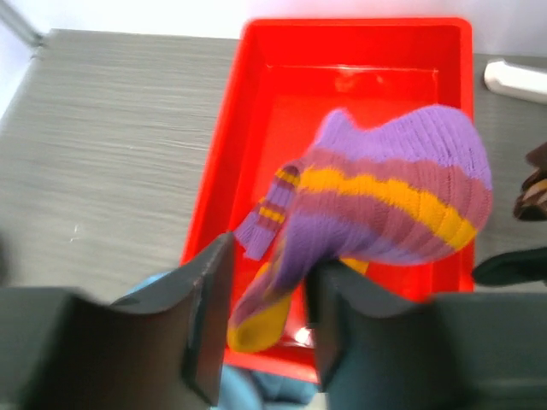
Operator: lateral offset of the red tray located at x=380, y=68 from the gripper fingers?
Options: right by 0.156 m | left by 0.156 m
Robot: right by 0.156 m
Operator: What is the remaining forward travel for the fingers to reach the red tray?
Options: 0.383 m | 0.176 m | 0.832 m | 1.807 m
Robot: 0.383 m
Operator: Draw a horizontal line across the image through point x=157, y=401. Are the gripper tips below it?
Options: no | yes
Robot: no
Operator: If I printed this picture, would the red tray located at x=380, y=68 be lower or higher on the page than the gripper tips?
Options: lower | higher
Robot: higher
